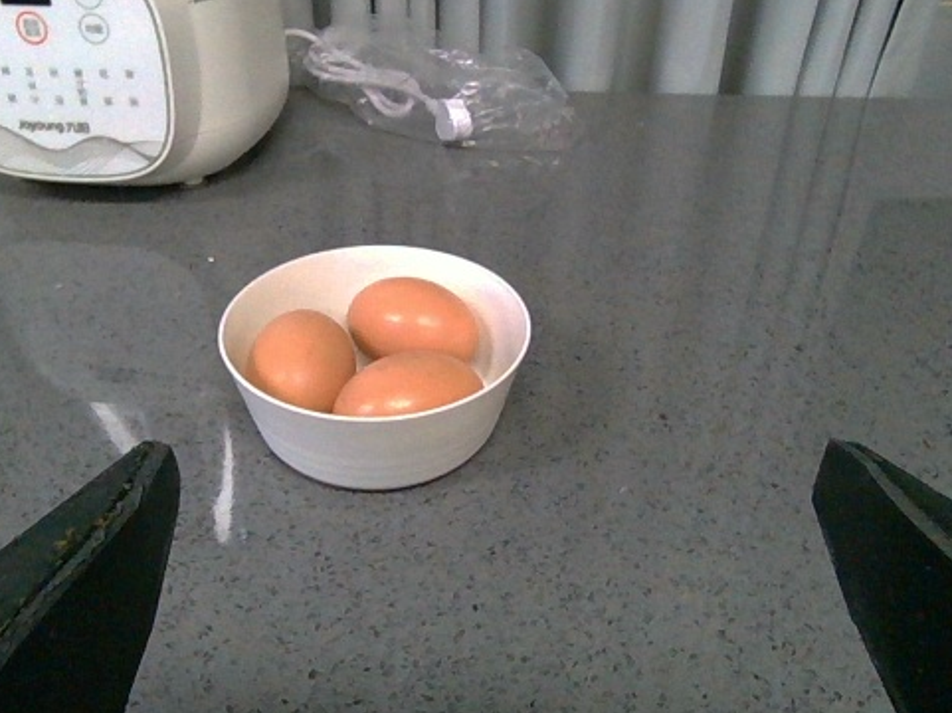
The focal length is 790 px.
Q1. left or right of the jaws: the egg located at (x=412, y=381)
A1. left

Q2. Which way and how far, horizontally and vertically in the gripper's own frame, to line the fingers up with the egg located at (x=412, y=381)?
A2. 1.0 cm to the left; 9.7 cm down

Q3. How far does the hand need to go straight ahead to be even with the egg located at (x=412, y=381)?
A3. 14.8 cm

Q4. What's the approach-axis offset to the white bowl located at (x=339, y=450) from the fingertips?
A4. 12.8 cm

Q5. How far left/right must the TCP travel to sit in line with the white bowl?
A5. 3.5 cm to the left

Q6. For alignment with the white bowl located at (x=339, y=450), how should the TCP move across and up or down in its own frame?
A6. 3.5 cm to the left; 11.2 cm down

